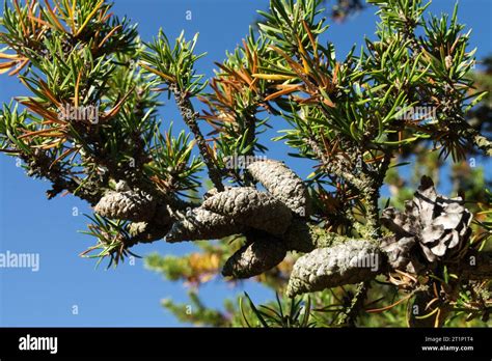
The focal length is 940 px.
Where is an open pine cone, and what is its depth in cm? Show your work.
Pixel: (426, 228)
Edges: (388, 256), (462, 201)
Span in the image = sqrt((462 - 388)^2 + (256 - 201)^2) = 92 px
Physical span ≈ 4.3 cm
Depth = focal length * physical span / span in the image = 940 * 4.3 / 92 = 43.9 cm
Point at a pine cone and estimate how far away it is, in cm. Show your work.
Pixel: (334, 267)
Edges: (289, 281), (379, 252)
Span in the image = sqrt((379 - 289)^2 + (281 - 252)^2) = 95 px
Physical span ≈ 4.4 cm
Depth = focal length * physical span / span in the image = 940 * 4.4 / 95 = 43.5 cm
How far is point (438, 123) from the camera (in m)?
0.524
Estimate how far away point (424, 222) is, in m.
0.445
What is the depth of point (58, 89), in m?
0.493
